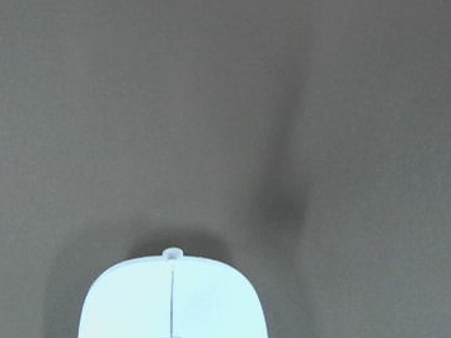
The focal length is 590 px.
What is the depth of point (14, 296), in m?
0.197
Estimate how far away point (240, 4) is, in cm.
16.8
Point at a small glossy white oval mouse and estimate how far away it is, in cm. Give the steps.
Location: (170, 323)
Edge pixels: (79, 324), (264, 324)
Apparent span = 264 − 79 = 185 px
Real span ≈ 5.6 cm
Distance = focal length × real span ÷ apparent span = 590 × 5.6 ÷ 185 = 17.9 cm
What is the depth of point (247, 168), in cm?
18.2
